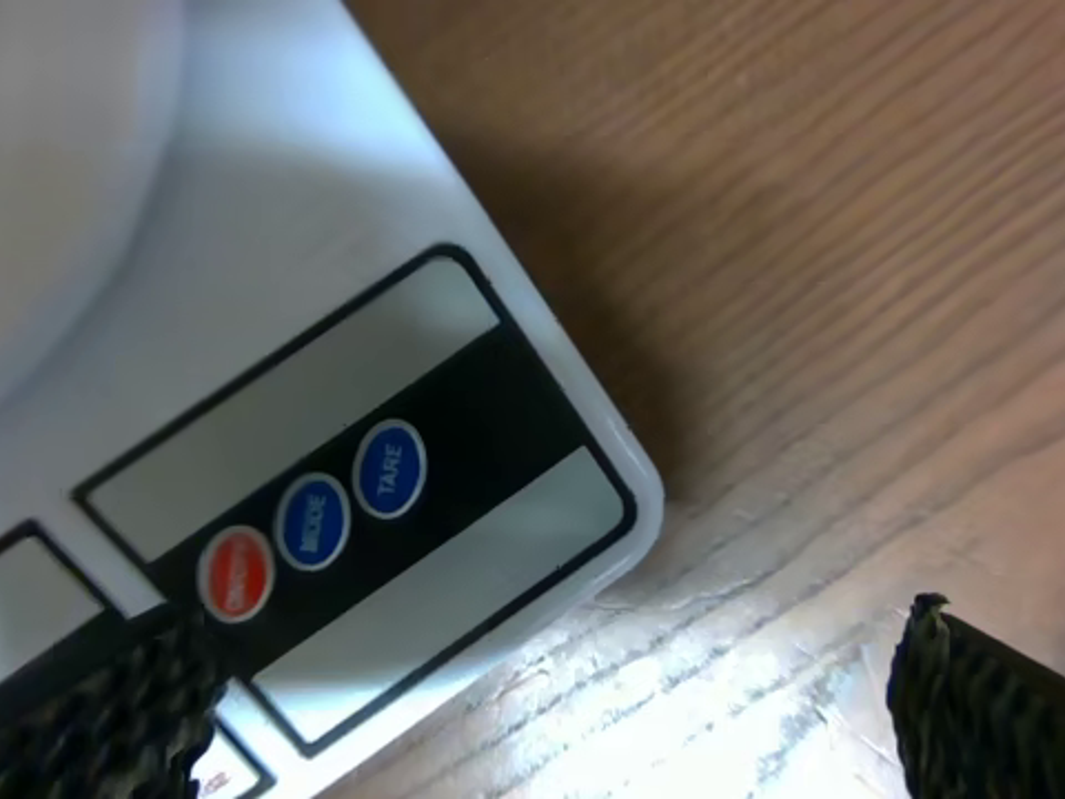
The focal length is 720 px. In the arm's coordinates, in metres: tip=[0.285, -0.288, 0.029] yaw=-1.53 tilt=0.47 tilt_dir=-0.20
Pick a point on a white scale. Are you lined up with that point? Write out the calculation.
White scale: at (309, 451)
Spot straight below the gripper: (541, 604)
Offset right in the picture ≈ -0.036 m
Offset up in the picture ≈ 0.025 m
Picture right, in the arm's axes = (cos(yaw), sin(yaw)) = (cos(-1.53), sin(-1.53)) = (0.041, -0.999)
Picture up, in the arm's axes = (-sin(yaw), cos(yaw)) = (0.999, 0.041)
Move = offset right · picture right + offset up · picture up = -0.036 · (0.041, -0.999) + 0.025 · (0.999, 0.041) = (0.023, 0.037) m
New position = tip + move = (0.285, -0.288) + (0.023, 0.037) = (0.308, -0.251) m
Distance to move = √(0.023² + 0.037²) = 0.044 m
Lined up (within 0.02 m)? 0.044 ≥ 0.02, so no
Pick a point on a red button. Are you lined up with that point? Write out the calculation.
Red button: at (236, 564)
Spot straight below the gripper: (541, 604)
Offset right in the picture ≈ -0.047 m
Offset up in the picture ≈ 0.008 m
Picture right, in the arm's axes = (cos(yaw), sin(yaw)) = (cos(-1.53), sin(-1.53)) = (0.041, -0.999)
Picture up, in the arm's axes = (-sin(yaw), cos(yaw)) = (0.999, 0.041)
Move = offset right · picture right + offset up · picture up = -0.047 · (0.041, -0.999) + 0.008 · (0.999, 0.041) = (0.006, 0.047) m
New position = tip + move = (0.285, -0.288) + (0.006, 0.047) = (0.291, -0.241) m
Distance to move = √(0.006² + 0.047²) = 0.047 m
Lined up (within 0.02 m)? 0.047 ≥ 0.02, so no
